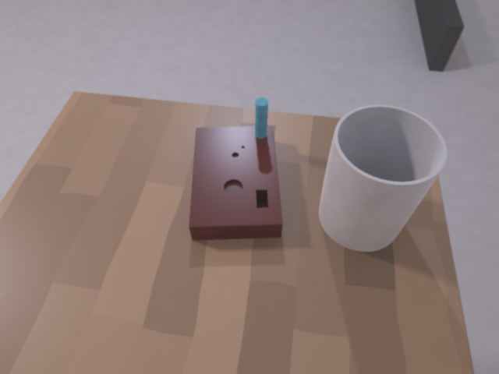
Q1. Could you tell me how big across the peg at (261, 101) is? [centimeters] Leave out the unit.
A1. 1.6

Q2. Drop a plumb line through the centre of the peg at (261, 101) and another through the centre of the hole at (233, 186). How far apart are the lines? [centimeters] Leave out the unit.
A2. 9.6

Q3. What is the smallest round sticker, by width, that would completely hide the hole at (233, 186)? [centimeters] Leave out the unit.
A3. 2.3

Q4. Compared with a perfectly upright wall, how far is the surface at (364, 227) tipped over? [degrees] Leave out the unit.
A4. 2

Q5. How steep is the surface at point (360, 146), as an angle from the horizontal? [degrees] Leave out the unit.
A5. 89

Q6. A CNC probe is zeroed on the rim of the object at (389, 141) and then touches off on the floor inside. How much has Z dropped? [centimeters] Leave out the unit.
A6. 12.5

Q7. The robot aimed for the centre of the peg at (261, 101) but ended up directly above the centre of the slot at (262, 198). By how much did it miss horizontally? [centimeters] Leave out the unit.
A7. 10.7

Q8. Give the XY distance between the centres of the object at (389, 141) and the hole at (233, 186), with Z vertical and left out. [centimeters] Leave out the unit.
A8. 15.8

